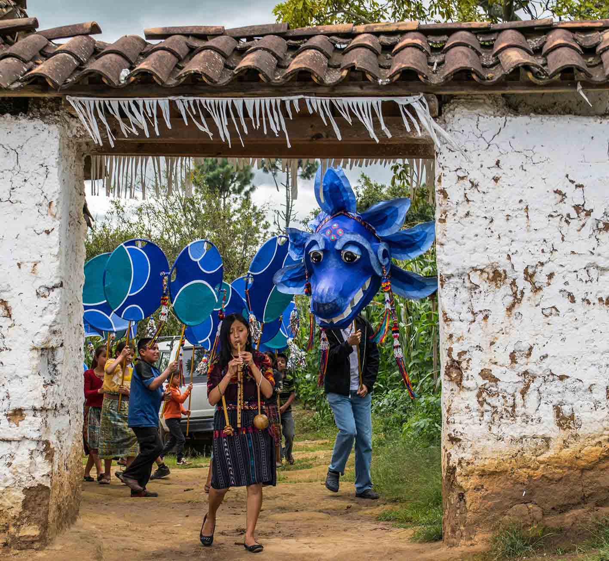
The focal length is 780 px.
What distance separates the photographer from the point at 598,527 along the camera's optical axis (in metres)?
4.58

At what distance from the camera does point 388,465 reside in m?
7.69

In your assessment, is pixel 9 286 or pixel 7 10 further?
pixel 7 10

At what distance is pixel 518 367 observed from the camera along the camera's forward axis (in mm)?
4746

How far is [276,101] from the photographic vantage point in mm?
4785

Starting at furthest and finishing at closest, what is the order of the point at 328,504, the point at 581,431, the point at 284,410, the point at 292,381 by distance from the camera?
the point at 292,381 → the point at 284,410 → the point at 328,504 → the point at 581,431

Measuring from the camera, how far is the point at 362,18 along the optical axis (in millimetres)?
11250

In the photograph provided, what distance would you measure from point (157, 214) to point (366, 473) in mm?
13695

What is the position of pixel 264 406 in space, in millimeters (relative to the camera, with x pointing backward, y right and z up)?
(-5484, -279, -889)

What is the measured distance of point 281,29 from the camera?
5238mm

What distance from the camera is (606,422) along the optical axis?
469 cm

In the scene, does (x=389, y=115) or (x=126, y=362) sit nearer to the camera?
(x=389, y=115)

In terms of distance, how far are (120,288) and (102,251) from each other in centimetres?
1286

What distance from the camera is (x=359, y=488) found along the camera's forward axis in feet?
23.7

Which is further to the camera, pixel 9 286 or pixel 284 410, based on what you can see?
pixel 284 410

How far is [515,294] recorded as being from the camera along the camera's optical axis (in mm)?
4785

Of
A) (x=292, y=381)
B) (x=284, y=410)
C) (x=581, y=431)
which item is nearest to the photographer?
(x=581, y=431)

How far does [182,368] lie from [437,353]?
337cm

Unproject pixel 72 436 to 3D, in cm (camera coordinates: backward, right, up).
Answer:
(-527, -157, -106)

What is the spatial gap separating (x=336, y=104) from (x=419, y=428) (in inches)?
189

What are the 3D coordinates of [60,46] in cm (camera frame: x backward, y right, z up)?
(-500, -157, 150)

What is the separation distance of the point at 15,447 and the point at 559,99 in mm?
4048

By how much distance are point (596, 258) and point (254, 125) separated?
7.40ft
